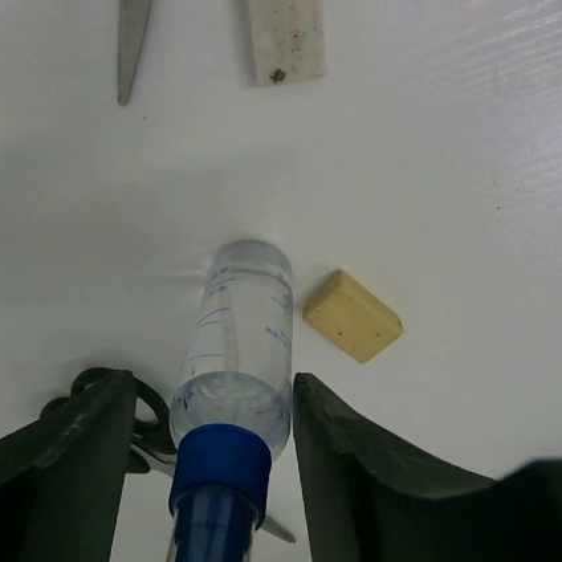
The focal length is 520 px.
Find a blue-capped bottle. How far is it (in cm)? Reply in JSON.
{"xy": [232, 398], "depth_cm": 12.5}
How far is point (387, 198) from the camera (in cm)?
17.5
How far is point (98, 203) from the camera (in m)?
0.189
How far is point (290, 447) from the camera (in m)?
0.250
